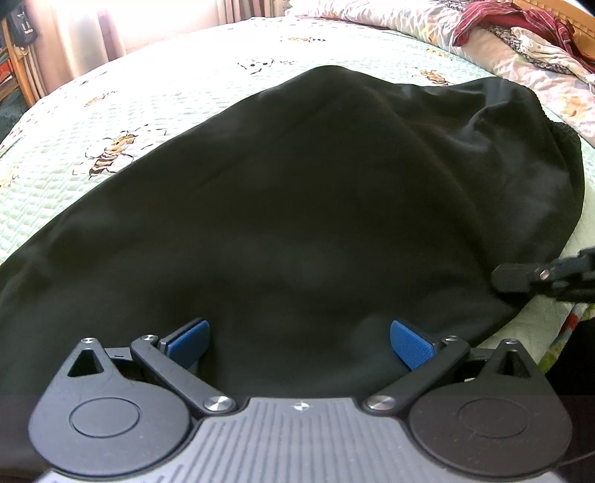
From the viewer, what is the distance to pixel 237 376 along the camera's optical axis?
128mm

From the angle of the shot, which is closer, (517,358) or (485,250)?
(517,358)

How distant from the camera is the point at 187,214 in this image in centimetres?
18.8

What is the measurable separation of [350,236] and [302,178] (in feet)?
0.187

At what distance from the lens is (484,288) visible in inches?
6.23

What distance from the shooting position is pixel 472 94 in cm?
28.8

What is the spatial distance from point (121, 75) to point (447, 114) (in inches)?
35.94

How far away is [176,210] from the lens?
189 mm

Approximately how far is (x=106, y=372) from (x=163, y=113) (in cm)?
40.4

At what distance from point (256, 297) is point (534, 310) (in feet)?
0.666

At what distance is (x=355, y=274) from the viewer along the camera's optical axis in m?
0.165

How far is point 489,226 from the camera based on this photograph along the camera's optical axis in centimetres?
18.3

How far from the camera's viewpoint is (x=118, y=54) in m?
1.354

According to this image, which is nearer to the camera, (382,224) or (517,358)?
(517,358)

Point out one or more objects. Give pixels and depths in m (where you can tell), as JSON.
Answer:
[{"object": "red striped cloth", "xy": [521, 22]}, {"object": "large black garment", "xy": [297, 204], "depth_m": 0.191}, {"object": "pale green quilted bed", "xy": [130, 123], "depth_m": 0.337}]

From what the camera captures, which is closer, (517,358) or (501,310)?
(517,358)

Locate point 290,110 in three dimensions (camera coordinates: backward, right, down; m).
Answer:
(-0.212, -0.010, -0.121)

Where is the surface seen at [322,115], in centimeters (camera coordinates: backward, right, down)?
(-21.1, 1.6, -11.6)
